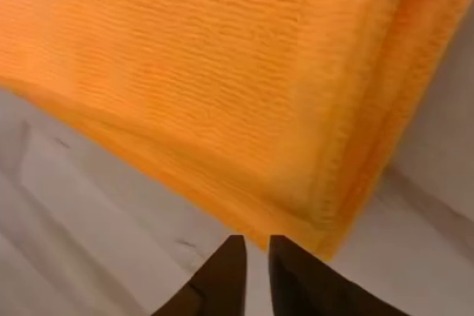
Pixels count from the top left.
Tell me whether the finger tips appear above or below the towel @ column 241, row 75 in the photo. The finger tips appear below the towel @ column 241, row 75 in the photo.
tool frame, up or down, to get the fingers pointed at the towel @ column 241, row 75 To aim directly at the towel @ column 241, row 75, the end effector must shift, in its own frame, up.
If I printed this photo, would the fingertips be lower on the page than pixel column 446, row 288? No.
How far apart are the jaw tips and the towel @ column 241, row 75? Measured at the fingertips, my distance to the towel @ column 241, row 75 is 2.0 inches.
